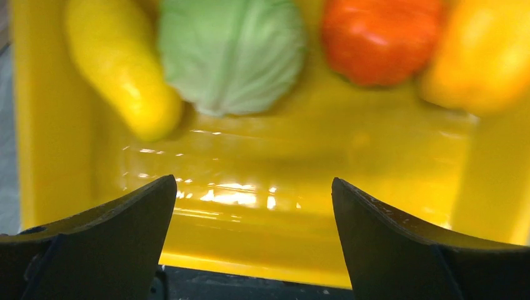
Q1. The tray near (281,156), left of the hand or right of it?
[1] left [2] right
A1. [2] right

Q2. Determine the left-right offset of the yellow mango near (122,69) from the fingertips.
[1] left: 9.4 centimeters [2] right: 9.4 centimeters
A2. [1] left: 9.4 centimeters

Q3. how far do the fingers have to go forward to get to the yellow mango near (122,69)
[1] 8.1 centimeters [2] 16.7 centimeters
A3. [1] 8.1 centimeters

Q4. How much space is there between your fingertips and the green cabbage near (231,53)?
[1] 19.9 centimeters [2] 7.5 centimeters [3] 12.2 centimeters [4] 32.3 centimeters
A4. [2] 7.5 centimeters

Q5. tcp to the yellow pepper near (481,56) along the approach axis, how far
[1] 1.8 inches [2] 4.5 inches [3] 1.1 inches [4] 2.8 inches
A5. [4] 2.8 inches

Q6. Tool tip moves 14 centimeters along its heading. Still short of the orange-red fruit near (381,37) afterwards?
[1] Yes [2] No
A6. [2] No

